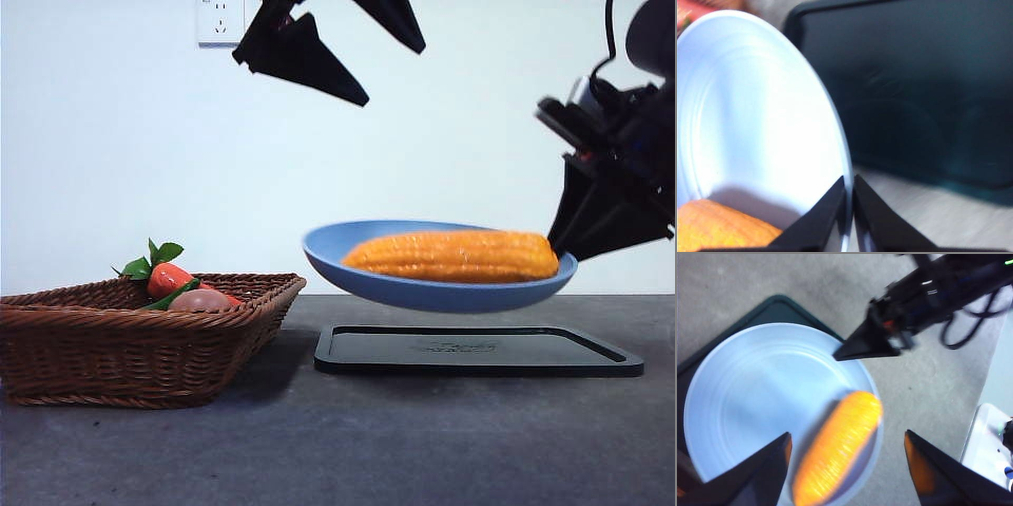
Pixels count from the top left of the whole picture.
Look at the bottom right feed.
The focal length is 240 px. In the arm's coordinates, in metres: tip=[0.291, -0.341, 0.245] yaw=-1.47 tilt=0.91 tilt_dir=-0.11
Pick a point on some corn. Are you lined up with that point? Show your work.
Corn: pixel (839, 458)
Where the gripper would land if it went straight down: (815, 478)
Offset right in the image ≈ 0.025 m
Offset up in the image ≈ 0.022 m
Image right, in the arm's axes = (cos(yaw), sin(yaw)) = (cos(-1.47), sin(-1.47)) = (0.101, -0.995)
Image up, in the arm's axes = (-sin(yaw), cos(yaw)) = (0.995, 0.101)
Move = offset right × image right + offset up × image up = 0.025 × (0.101, -0.995) + 0.022 × (0.995, 0.101) = (0.024, -0.023) m
Goal = tip + move = (0.291, -0.341) + (0.024, -0.023) = (0.315, -0.364) m
Distance to move = √(0.024² + (-0.023)²) = 0.033 m
Lined up (within 0.02 m)? 0.033 ≥ 0.02, so no
